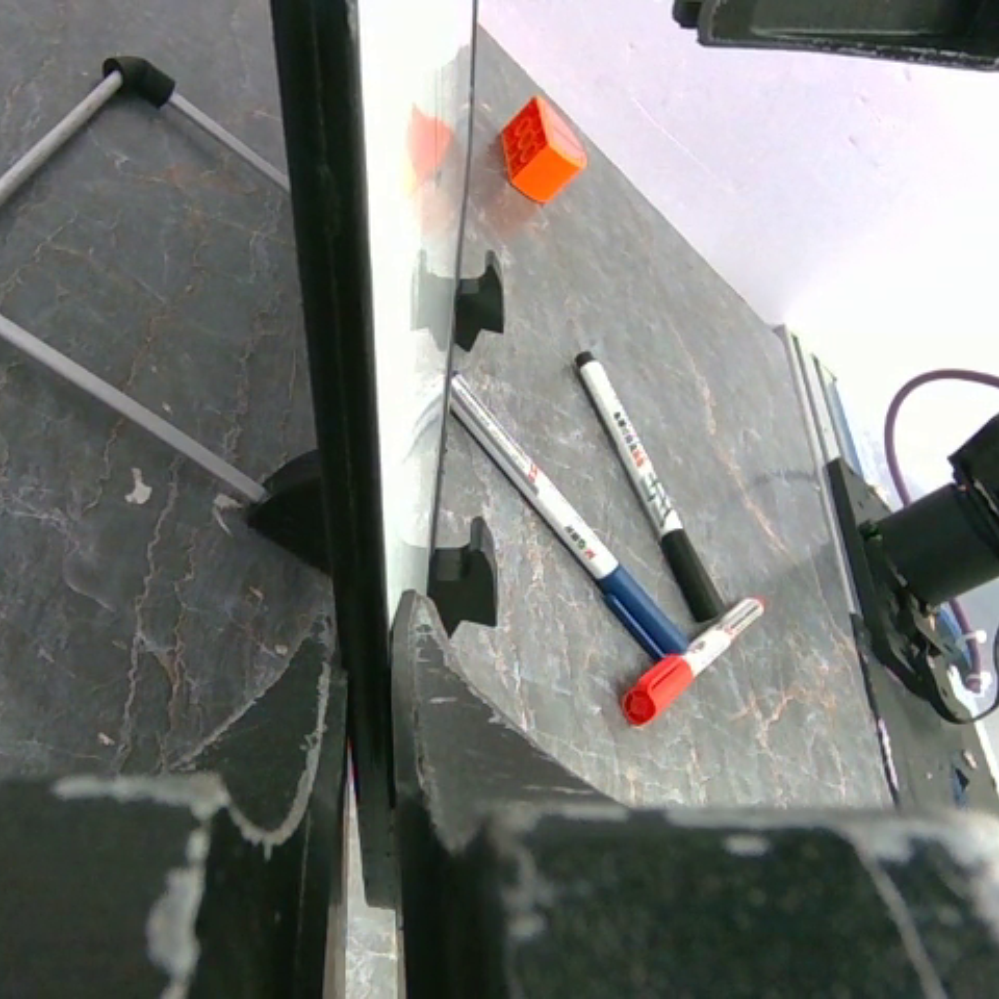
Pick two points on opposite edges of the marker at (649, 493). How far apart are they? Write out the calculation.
True size ≈ 13.6 cm
Endpoints: (578, 356), (713, 617)
Size in the image = √((713 − 578)² + (617 − 356)²) = 294 px
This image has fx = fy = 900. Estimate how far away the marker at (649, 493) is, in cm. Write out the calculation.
Depth = focal length × true size ÷ size in the image = 900 × 13.6 ÷ 294 = 41.6 cm
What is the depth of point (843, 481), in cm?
61.0
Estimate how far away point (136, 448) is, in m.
0.225
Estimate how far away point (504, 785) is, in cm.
7.8
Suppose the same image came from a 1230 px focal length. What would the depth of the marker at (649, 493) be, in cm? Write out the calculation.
Depth = focal length × true size ÷ size in the image = 1230 × 13.6 ÷ 294 = 56.9 cm
